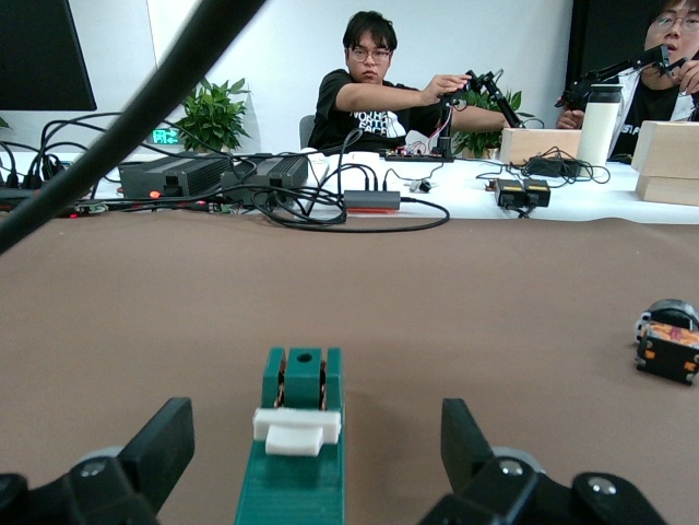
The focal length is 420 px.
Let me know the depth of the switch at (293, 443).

Roughly 0.176 meters from the viewpoint.

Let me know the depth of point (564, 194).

Roughly 0.876 meters from the viewpoint.

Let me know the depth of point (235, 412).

Roughly 0.261 meters from the viewpoint.

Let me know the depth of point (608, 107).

Roughly 0.995 meters from the viewpoint.

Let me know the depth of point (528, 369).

Roughly 0.304 meters from the viewpoint.

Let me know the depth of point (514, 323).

Roughly 0.366 meters from the viewpoint.

